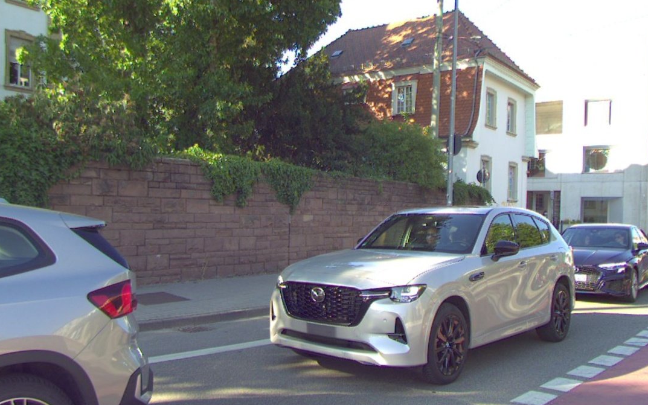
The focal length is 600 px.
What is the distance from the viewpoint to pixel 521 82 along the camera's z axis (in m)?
30.8

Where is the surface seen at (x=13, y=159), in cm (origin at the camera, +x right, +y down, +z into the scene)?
(-490, -65, 913)

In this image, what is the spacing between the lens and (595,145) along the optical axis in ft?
149

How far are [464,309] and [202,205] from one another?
24.2ft

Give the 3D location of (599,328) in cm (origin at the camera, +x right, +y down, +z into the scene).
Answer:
(380, 168, 858)

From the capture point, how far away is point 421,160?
19.9 m

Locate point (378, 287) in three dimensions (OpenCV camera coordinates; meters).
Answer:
(0.48, 0.73, 5.36)

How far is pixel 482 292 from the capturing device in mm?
6047

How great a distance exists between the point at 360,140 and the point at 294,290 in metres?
12.5

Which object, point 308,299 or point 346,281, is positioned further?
point 308,299

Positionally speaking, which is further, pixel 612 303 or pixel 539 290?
pixel 612 303

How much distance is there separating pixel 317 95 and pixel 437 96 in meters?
7.38

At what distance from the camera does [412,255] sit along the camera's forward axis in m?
5.97

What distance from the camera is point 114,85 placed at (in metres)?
13.7

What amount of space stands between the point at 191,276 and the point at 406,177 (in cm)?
968

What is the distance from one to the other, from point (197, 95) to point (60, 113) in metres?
4.66

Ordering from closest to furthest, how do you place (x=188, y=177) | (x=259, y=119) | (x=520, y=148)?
(x=188, y=177) < (x=259, y=119) < (x=520, y=148)

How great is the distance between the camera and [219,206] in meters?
12.6

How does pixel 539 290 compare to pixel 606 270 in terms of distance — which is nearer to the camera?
pixel 539 290

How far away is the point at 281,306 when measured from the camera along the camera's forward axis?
6.08m

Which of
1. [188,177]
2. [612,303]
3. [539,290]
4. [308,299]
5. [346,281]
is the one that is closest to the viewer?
[346,281]

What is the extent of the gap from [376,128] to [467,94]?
757 centimetres

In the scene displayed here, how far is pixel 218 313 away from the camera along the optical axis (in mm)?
9061
